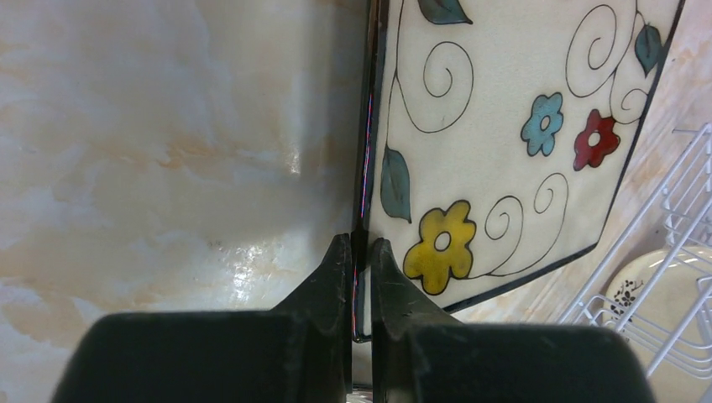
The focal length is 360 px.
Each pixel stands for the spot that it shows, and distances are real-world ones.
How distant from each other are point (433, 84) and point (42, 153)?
0.14 m

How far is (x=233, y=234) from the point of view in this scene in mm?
141

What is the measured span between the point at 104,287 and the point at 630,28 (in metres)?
0.29

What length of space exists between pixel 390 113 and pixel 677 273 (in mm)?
356

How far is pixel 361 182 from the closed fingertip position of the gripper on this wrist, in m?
0.03

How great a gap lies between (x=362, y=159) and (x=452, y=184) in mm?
52

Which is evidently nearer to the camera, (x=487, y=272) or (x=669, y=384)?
(x=487, y=272)

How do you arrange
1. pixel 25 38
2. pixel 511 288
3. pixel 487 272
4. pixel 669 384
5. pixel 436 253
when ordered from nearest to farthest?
pixel 25 38 → pixel 436 253 → pixel 487 272 → pixel 511 288 → pixel 669 384

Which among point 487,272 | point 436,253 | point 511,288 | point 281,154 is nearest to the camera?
point 281,154

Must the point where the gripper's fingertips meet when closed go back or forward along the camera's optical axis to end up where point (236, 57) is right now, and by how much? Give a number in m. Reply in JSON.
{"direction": "back", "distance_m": 0.030}

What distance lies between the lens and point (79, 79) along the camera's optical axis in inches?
3.98

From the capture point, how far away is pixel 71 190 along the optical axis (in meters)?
0.11

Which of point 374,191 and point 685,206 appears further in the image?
point 685,206

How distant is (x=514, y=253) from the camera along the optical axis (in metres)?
0.22

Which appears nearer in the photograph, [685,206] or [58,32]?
[58,32]

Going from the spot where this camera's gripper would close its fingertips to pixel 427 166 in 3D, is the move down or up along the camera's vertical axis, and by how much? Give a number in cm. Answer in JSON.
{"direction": "up", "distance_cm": 3.5}

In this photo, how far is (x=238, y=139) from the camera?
129mm

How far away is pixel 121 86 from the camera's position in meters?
0.11

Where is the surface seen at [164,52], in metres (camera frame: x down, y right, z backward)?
(-0.045, -0.060, -0.109)

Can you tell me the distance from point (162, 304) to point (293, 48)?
10.7cm

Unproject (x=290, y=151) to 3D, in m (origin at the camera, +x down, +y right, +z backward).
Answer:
(-0.019, -0.027, -0.140)

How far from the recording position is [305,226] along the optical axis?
0.16 meters

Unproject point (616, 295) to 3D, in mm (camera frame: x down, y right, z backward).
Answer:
(90, 245, -346)

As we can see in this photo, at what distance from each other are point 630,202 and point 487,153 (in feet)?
0.72

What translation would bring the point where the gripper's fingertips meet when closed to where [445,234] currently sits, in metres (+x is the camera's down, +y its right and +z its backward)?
(-0.003, 0.042, -0.033)

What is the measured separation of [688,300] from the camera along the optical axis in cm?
32.6

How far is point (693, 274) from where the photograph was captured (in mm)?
330
